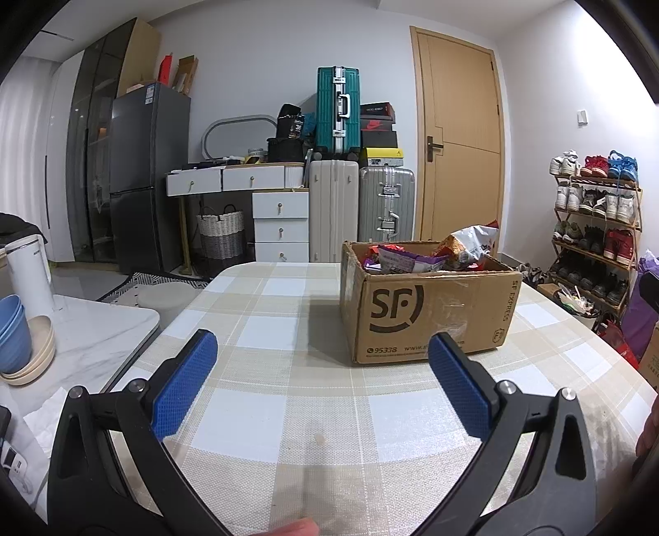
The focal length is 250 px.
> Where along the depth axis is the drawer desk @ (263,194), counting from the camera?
~158.6 centimeters
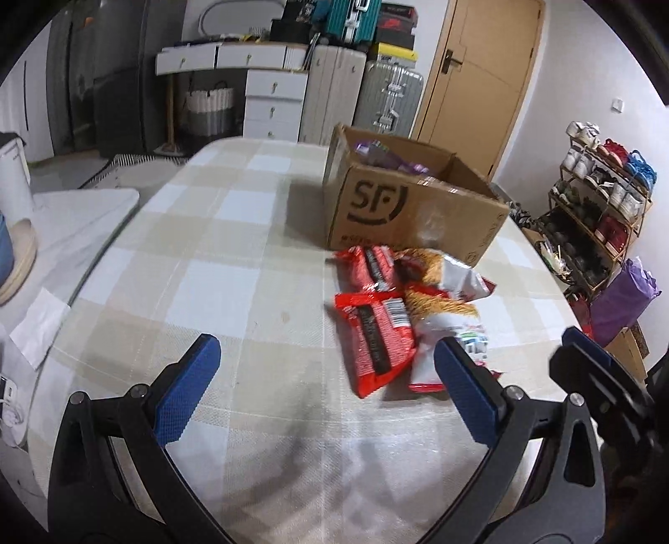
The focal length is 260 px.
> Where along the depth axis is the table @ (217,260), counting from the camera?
~26.2 centimeters
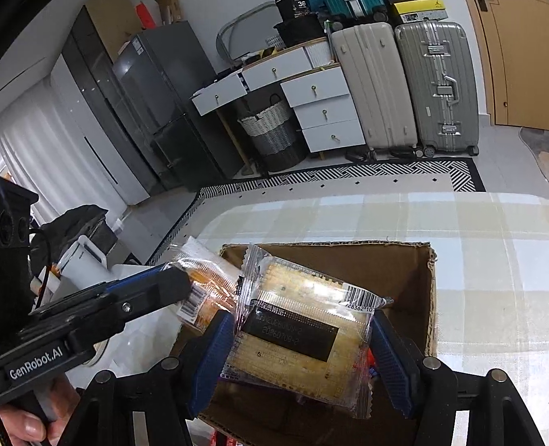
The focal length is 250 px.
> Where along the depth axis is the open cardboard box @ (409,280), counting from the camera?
~18.5 centimeters
